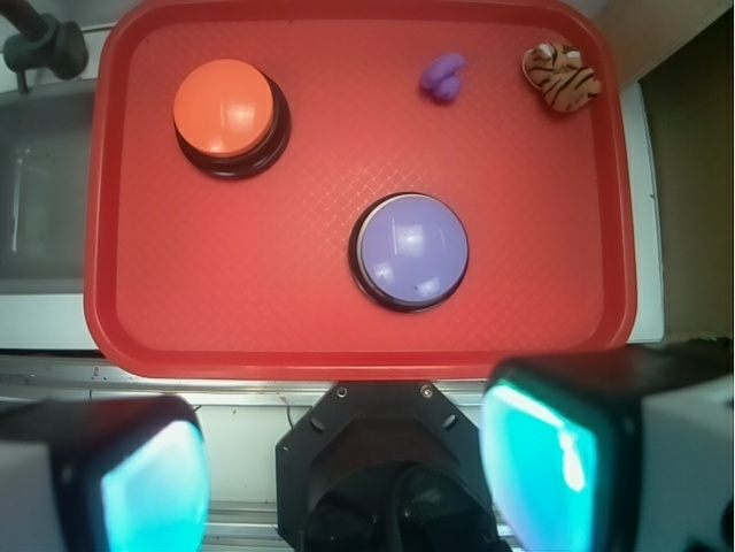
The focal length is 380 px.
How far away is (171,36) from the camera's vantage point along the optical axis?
304 mm

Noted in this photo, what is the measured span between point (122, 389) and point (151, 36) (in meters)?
0.297

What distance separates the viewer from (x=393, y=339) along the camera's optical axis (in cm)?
29.1

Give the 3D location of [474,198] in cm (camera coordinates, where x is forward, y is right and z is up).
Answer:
(29.8, 10.0, 6.6)

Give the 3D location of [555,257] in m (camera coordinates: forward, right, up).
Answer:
(0.297, 0.164, 0.020)

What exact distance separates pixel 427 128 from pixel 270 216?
144 mm

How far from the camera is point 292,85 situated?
30.1 cm

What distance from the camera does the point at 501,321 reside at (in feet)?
0.961

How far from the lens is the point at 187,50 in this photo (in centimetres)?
30.3

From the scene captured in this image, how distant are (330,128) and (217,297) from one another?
0.524 feet

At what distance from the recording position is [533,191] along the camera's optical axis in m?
0.299

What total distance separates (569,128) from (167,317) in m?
0.359

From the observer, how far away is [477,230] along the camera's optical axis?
297 millimetres

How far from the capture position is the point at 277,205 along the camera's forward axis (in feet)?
0.971

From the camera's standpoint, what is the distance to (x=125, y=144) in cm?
29.8

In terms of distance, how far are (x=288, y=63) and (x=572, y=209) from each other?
0.260m

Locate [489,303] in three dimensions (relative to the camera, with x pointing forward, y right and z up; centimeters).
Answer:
(29.4, 11.0, -1.7)

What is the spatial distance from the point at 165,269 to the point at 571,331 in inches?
12.72
